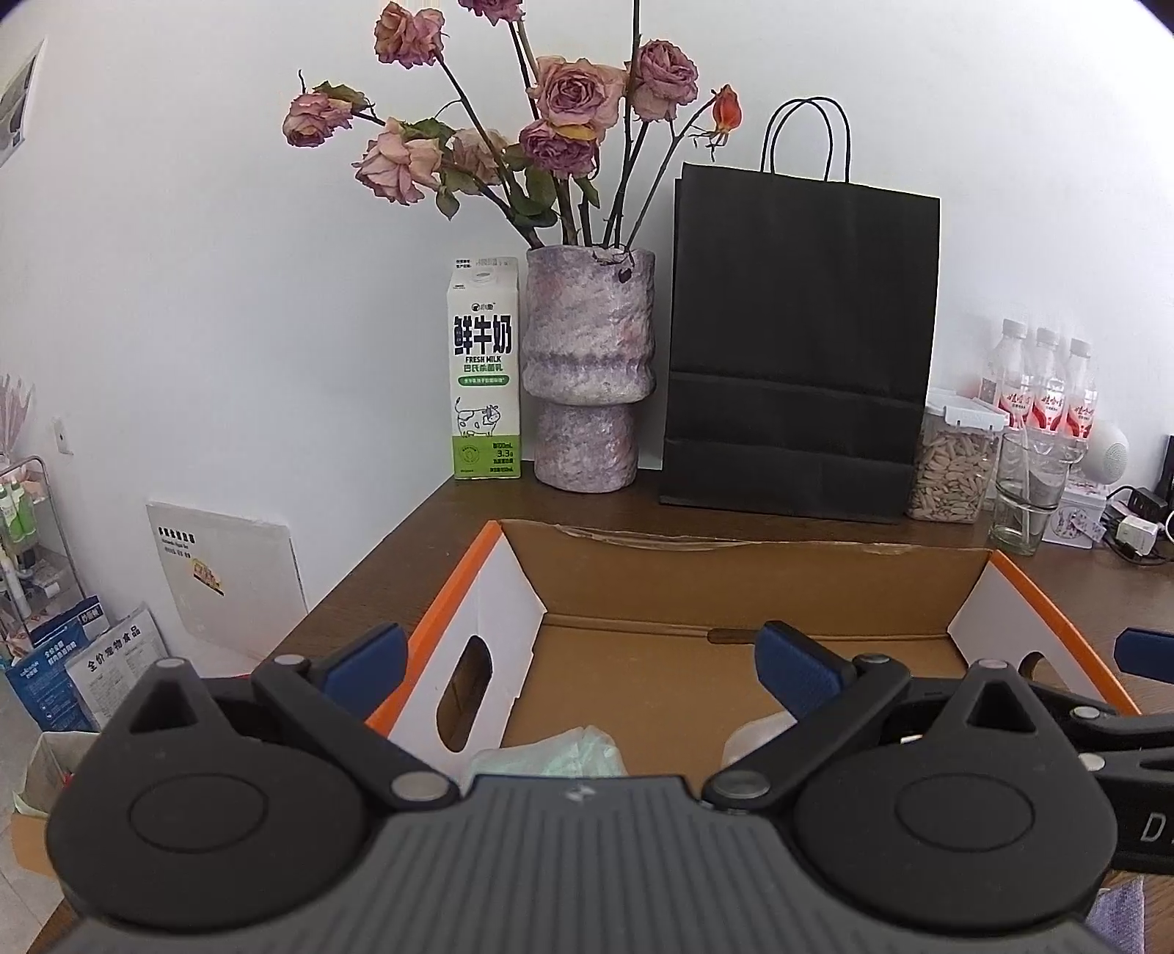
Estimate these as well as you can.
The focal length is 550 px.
**Question:** how wide would u say the milk carton at (483, 293) is
Tell me briefly.
**Answer:** I'd say 7.0 cm.

**Question:** The milk carton at (483, 293): how long? Tell me briefly.
**Answer:** Roughly 23.4 cm.

**Question:** Of the cardboard box at (625, 634) and the black paper bag at (805, 286), which one is farther from the camera? Tell me briefly.
**Answer:** The black paper bag is further.

